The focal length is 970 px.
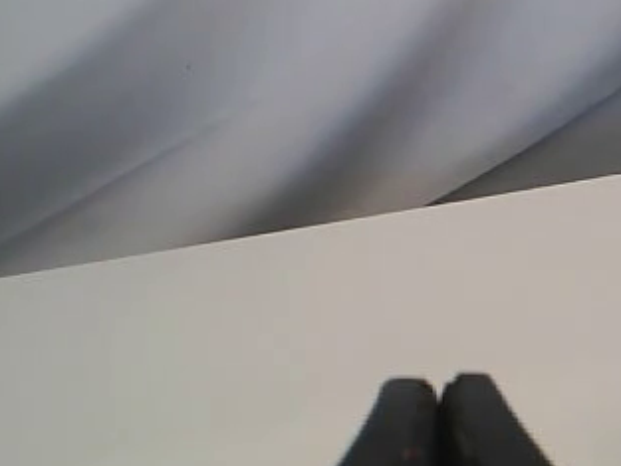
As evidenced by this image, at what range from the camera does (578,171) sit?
3.242 feet

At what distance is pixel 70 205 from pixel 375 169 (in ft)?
1.03

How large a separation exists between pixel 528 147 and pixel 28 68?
19.17 inches

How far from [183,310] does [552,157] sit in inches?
18.77

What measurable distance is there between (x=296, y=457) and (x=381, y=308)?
13.8cm

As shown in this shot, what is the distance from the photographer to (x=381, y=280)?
2.060 feet

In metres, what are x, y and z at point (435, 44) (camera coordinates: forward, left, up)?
(0.932, -0.120, 0.182)

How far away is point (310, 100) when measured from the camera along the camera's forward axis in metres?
0.97

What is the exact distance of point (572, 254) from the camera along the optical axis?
591mm

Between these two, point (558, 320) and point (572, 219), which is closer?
point (558, 320)

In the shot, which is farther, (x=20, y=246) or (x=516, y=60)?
(x=20, y=246)

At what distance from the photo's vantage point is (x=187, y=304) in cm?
67.3

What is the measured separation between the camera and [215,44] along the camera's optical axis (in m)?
0.95

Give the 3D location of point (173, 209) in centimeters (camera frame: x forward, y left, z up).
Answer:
(103.3, 14.0, 2.5)

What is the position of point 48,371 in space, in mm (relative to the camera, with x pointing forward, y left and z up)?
(636, 161, -86)

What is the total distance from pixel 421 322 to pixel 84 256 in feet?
1.91

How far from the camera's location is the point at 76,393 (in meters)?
0.60

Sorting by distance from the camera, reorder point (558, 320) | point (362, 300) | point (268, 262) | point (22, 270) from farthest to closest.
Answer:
point (22, 270)
point (268, 262)
point (362, 300)
point (558, 320)

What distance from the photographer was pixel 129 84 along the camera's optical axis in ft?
3.19

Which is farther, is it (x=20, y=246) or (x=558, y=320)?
(x=20, y=246)

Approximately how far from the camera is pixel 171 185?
1.02m

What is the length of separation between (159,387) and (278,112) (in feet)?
1.47

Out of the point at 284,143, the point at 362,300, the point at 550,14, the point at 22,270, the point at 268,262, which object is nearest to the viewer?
the point at 362,300
